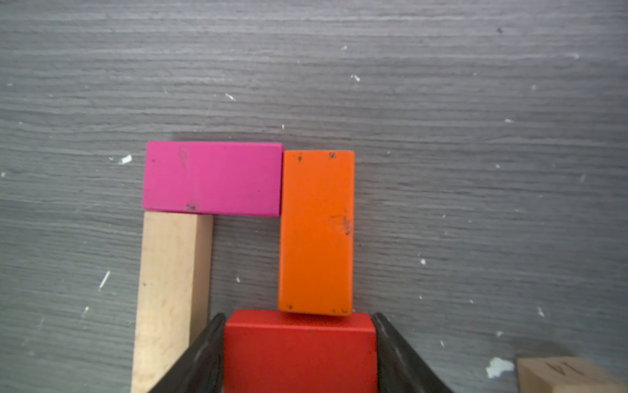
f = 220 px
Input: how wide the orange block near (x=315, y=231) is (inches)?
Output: That'd be about 1.1 inches.
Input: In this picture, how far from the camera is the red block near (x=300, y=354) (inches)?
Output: I'd say 3.1 inches.
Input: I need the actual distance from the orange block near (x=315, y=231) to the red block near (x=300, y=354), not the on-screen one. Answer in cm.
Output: Around 4.1 centimetres.
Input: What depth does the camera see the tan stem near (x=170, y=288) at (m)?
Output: Approximately 0.090 metres.
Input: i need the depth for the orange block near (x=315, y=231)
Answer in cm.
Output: Maybe 8.5 centimetres.
